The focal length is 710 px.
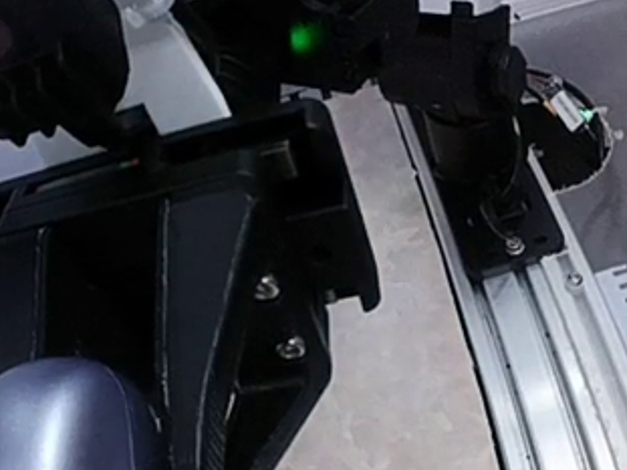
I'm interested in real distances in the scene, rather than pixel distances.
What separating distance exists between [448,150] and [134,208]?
1.157 feet

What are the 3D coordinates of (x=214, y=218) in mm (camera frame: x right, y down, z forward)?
(-20, -3, 145)

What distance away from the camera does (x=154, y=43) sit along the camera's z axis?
15.6 centimetres

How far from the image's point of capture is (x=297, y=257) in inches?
6.71

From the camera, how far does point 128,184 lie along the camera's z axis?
6.32 inches

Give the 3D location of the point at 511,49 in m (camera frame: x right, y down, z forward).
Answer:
(0.122, -0.111, 0.413)

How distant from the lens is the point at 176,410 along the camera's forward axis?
4.94 inches

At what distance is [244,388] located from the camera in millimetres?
164

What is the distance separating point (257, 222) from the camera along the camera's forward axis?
0.145 meters

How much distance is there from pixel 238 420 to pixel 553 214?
1.194 feet

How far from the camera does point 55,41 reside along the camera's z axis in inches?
4.69

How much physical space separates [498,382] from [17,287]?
0.325m

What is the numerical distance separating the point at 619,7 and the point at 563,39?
7.2 centimetres

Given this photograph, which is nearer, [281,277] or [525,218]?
[281,277]

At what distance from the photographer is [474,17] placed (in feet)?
1.263

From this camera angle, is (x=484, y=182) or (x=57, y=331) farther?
(x=484, y=182)

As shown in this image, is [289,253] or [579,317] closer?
[289,253]

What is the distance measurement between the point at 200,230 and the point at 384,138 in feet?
1.448

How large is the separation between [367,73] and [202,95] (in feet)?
0.437

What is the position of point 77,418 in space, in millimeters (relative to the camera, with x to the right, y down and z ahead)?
(-37, 29, 106)

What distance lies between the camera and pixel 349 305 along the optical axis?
476 mm

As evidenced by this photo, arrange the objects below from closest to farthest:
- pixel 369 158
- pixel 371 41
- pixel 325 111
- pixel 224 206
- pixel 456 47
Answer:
pixel 224 206
pixel 325 111
pixel 371 41
pixel 456 47
pixel 369 158

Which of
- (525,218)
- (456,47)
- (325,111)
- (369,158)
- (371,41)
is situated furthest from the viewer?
(369,158)
